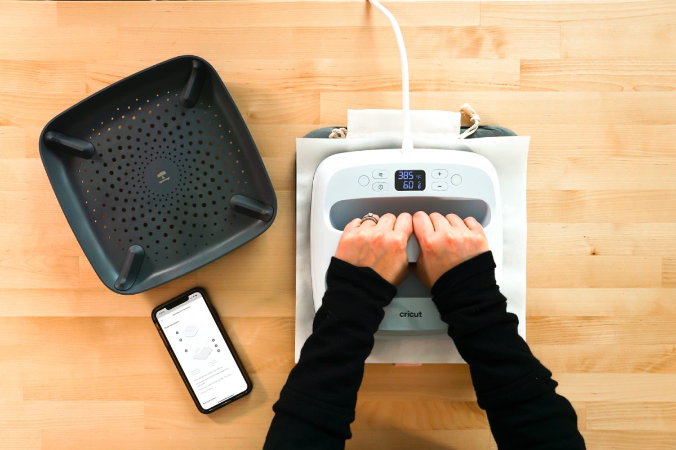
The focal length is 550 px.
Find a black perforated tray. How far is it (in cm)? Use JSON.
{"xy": [158, 175], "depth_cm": 68.6}
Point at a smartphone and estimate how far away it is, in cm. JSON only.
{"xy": [202, 351], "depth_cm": 71.1}
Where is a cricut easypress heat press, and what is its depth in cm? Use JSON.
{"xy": [396, 197], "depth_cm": 64.0}
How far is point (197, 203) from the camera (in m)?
0.689
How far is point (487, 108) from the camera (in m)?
0.717
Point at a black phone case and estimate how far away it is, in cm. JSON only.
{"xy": [225, 338], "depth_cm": 71.2}
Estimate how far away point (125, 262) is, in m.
0.682
